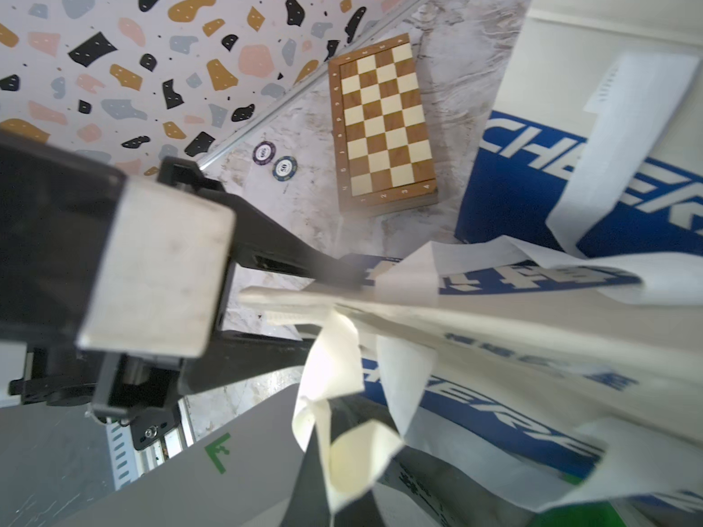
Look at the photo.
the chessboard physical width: 12 centimetres
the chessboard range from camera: 39 centimetres
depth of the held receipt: 7 centimetres
